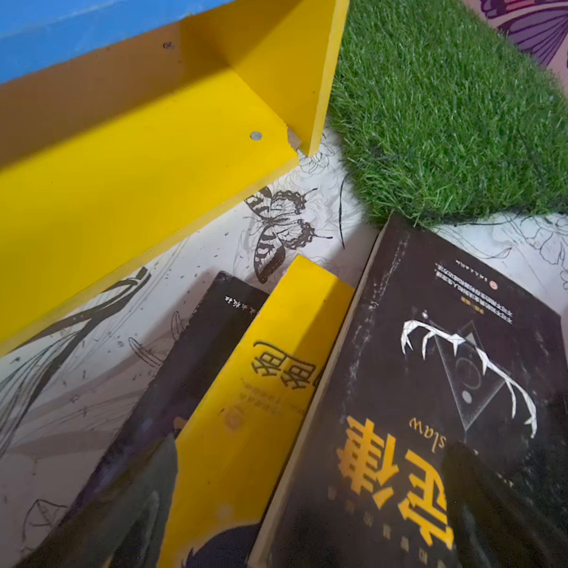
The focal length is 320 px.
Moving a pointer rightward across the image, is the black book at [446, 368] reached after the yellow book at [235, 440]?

yes

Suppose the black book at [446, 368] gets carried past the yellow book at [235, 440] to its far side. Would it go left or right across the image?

left

